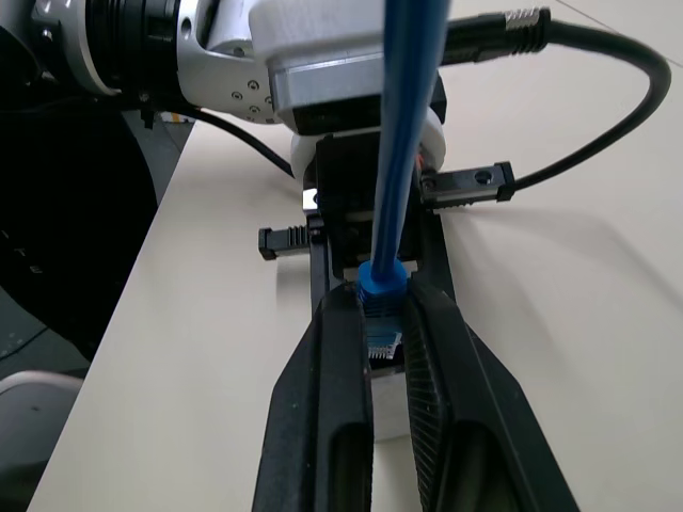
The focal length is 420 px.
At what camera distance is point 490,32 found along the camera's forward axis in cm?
10.2

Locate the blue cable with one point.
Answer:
(400, 140)

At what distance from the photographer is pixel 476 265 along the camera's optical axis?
0.21m

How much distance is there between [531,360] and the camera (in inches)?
6.97

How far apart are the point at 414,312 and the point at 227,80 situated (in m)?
0.16

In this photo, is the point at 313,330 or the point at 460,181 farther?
the point at 460,181

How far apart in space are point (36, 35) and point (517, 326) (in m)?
0.25

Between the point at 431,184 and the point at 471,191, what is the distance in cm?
1.5

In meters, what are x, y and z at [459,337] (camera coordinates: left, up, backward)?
(-0.021, -0.014, -0.071)

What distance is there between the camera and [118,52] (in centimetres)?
19.1

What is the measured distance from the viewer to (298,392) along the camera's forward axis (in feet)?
0.21

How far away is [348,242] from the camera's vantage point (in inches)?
5.74

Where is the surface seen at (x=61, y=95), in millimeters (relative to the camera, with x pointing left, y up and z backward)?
(143, 84, -216)

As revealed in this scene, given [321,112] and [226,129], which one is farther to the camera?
[226,129]

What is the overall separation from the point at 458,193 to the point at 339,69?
0.258 ft

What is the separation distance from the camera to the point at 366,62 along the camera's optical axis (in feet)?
0.31

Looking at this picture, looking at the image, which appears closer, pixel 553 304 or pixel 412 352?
pixel 412 352

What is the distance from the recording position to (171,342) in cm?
20.0
